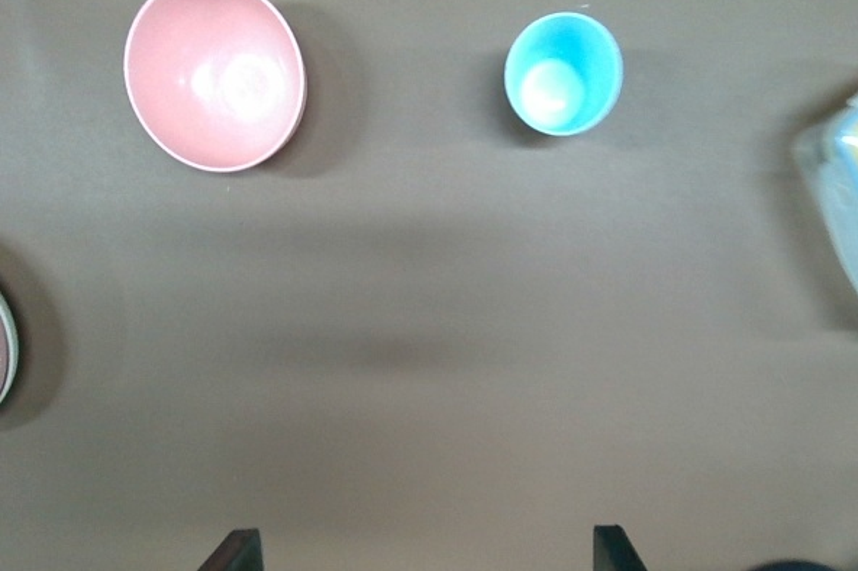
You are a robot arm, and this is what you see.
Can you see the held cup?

nope

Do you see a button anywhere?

nope

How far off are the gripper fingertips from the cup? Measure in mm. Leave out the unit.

389

